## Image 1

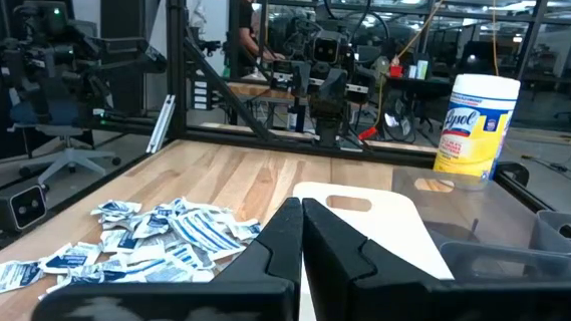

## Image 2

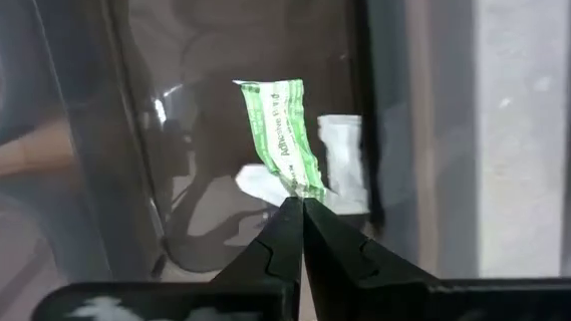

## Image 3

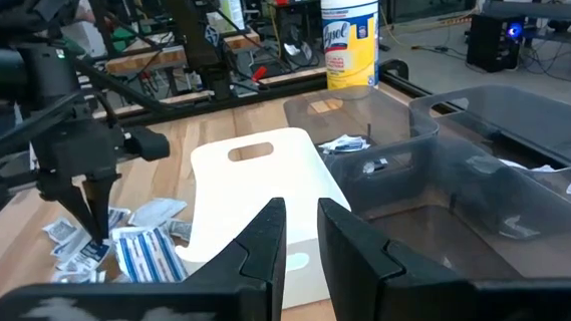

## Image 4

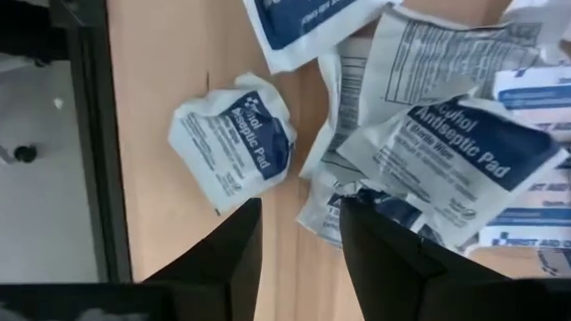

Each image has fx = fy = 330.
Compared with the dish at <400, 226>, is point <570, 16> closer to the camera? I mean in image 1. nope
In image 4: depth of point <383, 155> Roughly 10.3 centimeters.
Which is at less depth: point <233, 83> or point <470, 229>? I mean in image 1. That's point <470, 229>.
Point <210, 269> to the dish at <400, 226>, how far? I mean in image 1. The distance is about 20.8 centimeters.
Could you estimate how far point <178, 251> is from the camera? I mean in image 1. It's about 35.8 centimeters away.
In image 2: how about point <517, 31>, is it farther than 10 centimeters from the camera yep
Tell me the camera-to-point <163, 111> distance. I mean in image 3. Around 74.3 centimeters.
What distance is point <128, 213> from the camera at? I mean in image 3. Approximately 43.4 centimeters.
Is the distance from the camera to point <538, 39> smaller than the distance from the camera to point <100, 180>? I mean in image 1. nope
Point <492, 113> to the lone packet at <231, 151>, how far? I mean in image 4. It's about 8.5 centimeters.
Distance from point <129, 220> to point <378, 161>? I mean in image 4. It comes to 11.5 centimeters.
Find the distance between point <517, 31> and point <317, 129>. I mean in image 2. Around 12.9 centimeters.
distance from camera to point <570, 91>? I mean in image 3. Estimated at 253.8 centimeters.
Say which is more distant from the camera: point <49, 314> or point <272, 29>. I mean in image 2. Point <272, 29> lies farther out.
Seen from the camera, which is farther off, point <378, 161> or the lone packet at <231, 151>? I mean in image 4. The lone packet at <231, 151> is deeper.
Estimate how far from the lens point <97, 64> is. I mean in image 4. Approximately 13.3 centimeters.
